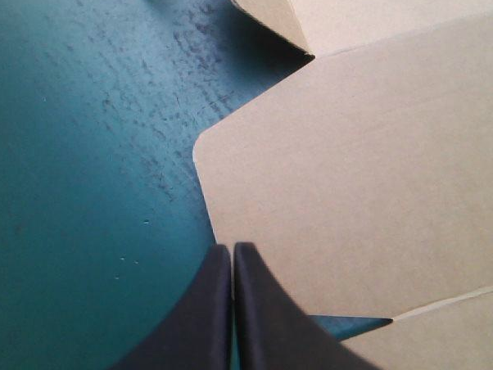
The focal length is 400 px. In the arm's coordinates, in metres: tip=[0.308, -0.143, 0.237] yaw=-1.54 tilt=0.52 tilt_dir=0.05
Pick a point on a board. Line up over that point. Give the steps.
Board: at (362, 171)
Spot straight below the gripper: (234, 248)
Error right in the picture: about 0.091 m
Error up in the picture: about 0.051 m
Picture right, in the arm's axes = (cos(yaw), sin(yaw)) = (cos(-1.54), sin(-1.54)) = (0.031, -1.000)
Picture up, in the arm's axes = (-sin(yaw), cos(yaw)) = (1.000, 0.031)
Move = error right * picture right + error up * picture up = 0.091 * (0.031, -1.000) + 0.051 * (1.000, 0.031) = (0.054, -0.089) m
Goal = tip + move = (0.308, -0.143) + (0.054, -0.089) = (0.362, -0.232) m
Length of the move = sqrt(0.054^2 + (-0.089)^2) = 0.104 m
Lined up before the move (within 0.02 m)? 0.104 >= 0.02, so no
